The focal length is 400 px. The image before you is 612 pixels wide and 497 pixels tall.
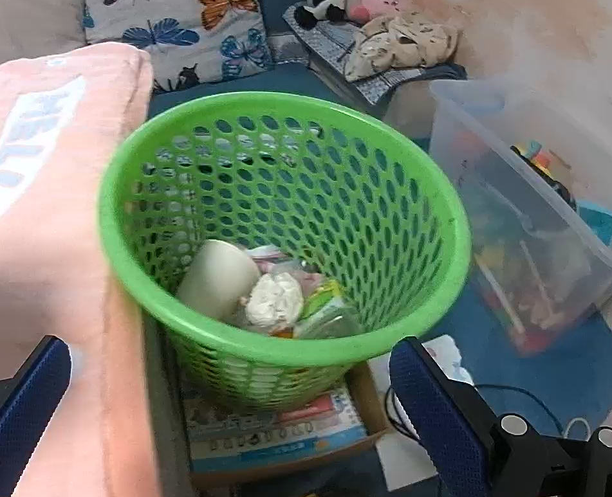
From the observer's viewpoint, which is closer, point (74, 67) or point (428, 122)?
point (74, 67)

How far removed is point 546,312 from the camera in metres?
0.491

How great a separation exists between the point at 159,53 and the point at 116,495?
118.0cm

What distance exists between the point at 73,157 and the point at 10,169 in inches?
2.55

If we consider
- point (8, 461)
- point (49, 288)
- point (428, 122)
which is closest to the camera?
point (8, 461)

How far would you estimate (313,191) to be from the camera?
1.391 ft

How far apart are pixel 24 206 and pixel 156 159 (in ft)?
0.386

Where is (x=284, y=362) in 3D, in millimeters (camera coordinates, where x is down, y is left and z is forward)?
(56, 9, 192)

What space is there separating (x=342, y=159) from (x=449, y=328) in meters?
0.329

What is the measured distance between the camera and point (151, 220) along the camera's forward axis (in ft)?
1.047

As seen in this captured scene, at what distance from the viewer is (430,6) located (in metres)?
0.934

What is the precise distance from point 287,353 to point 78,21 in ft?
4.004

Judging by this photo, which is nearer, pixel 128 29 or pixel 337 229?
pixel 337 229

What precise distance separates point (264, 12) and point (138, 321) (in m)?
1.309

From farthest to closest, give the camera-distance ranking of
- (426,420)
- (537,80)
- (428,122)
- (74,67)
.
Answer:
(428,122) > (537,80) > (74,67) > (426,420)

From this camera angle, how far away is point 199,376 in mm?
337

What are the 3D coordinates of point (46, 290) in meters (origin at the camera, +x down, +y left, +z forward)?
(0.027, 0.150, 0.195)

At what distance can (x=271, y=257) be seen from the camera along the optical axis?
0.459m

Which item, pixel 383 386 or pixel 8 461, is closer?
pixel 8 461

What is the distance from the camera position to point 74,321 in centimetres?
18.5

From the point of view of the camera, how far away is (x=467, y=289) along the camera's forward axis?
61.7 cm

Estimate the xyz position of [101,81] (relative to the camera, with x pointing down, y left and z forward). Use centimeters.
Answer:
(-20.6, 24.3, 40.5)

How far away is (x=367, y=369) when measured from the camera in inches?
16.60
